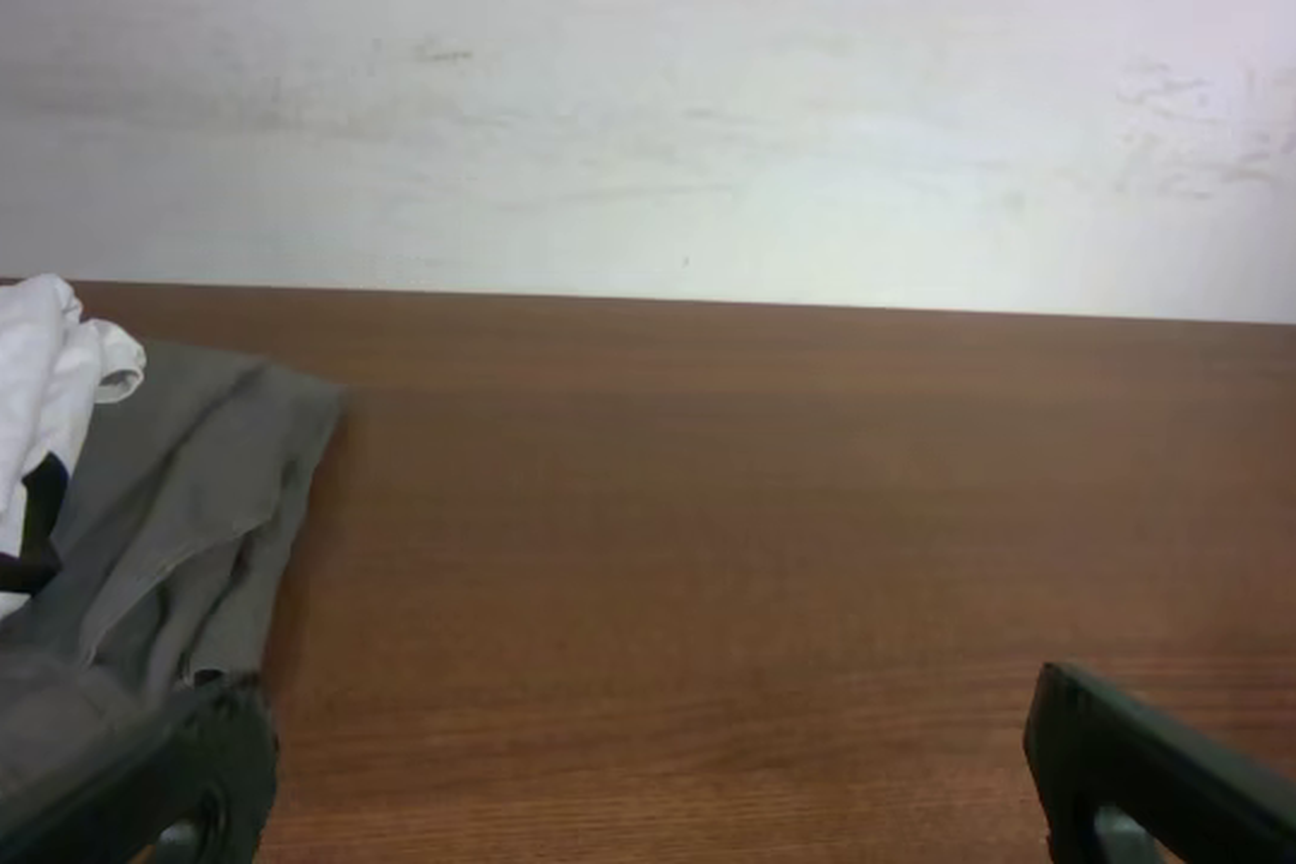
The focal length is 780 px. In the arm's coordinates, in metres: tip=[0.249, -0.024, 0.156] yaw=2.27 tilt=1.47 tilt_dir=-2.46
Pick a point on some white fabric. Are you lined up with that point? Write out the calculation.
White fabric: at (8, 368)
Where the gripper would land if it went straight down: below the picture
Gap right in the picture ≈ -0.241 m
Gap up in the picture ≈ 0.203 m
Picture right, in the arm's axes = (cos(yaw), sin(yaw)) = (cos(2.27), sin(2.27)) = (-0.644, 0.765)
Picture up, in the arm's axes = (-sin(yaw), cos(yaw)) = (-0.765, -0.644)
Move = gap right × picture right + gap up × picture up = -0.241 × (-0.644, 0.765) + 0.203 × (-0.765, -0.644) = (0.000, -0.315) m
New position = tip + move = (0.249, -0.024) + (0.000, -0.315) = (0.249, -0.339) m
Distance to move = √(0.000² + (-0.315)²) = 0.315 m
Lined up (within 0.02 m)? 0.315 ≥ 0.02, so no
